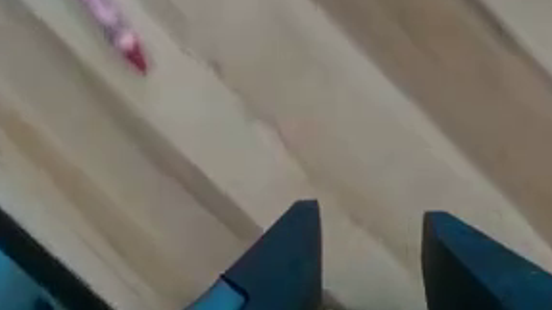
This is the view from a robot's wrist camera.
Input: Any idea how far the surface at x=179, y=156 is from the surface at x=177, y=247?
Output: About 4.6 cm
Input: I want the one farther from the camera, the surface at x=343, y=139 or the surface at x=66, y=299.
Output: The surface at x=66, y=299
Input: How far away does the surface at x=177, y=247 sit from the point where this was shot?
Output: About 29.3 cm
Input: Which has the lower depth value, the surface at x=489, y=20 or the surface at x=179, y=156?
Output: The surface at x=489, y=20
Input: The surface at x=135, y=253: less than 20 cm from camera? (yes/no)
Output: No
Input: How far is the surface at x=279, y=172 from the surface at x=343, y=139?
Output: About 3.2 cm
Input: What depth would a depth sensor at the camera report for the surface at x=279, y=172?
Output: About 26.1 cm
